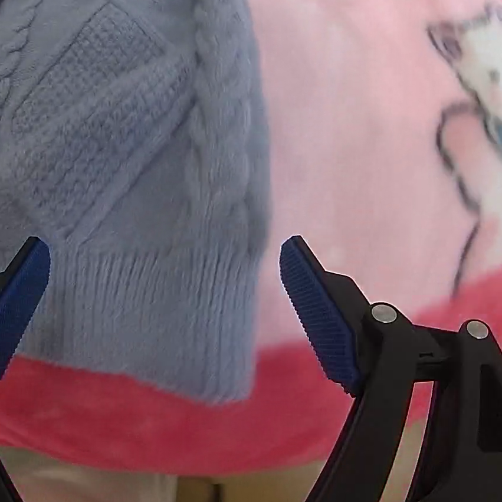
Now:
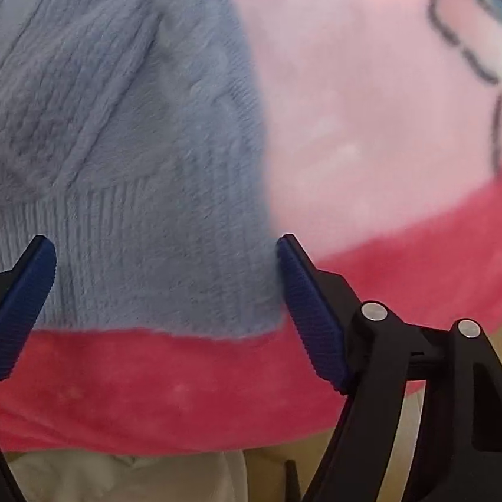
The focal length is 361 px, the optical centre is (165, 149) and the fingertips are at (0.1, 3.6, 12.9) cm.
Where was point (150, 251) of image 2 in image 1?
[150, 320]
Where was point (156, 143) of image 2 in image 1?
[170, 225]
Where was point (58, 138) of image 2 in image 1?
[78, 196]
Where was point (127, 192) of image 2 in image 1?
[137, 263]
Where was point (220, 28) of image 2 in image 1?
[249, 132]
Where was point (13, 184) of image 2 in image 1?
[29, 230]
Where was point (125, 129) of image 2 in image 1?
[143, 202]
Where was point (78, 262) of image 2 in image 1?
[82, 312]
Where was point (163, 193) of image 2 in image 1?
[170, 275]
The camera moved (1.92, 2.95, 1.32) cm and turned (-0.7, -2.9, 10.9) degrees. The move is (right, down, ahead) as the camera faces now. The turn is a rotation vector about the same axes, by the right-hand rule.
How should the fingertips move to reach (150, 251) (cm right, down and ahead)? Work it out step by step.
In image 1: (150, 320)
Lens distortion: too large to triangulate
Estimated depth ≈ 13.2 cm
Right of the camera = (x - centre x) · depth / focal length = (150 - 165) · 13.2 / 361 = -0.5 cm
Down from the camera = (y - centre y) · depth / focal length = (251 - 149) · 13.2 / 361 = 3.7 cm
Offset = (right, down, depth) - fingertips = (-0.5, 3.7, 13.2) - (0.1, 3.6, 12.9) = (-0.6, 0.1, 0.3) cm
Would closing now pinch that exact spot? yes
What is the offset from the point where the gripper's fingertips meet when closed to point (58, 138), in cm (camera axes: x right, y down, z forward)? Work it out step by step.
In image 1: (78, 196)
Lens distortion: small
Corrected for the turn = (78, 196) rotated by (0.7, 2.9, -10.9) degrees = (107, 205)
Shift in y = 205 - 138 = 67 px
Pixels from centre = 205 - 149 = 56 px
Depth = (focal length · move down - pixels from centre · move ahead) / shift = (361 · 2.95 - 56 · 1.32) / 67 = (1064.95 - 73.92) / 67 = 991.03 / 67 = 14.8 cm
Right of the camera ≈ -4.5 cm
Down from the camera ≈ -0.5 cm
Offset = (right, down, depth) - fingertips = (-4.5, -0.5, 14.8) - (0.1, 3.6, 12.9) = (-4.6, -4.1, 1.9) cm
Would closing now pinch that exact spot? no
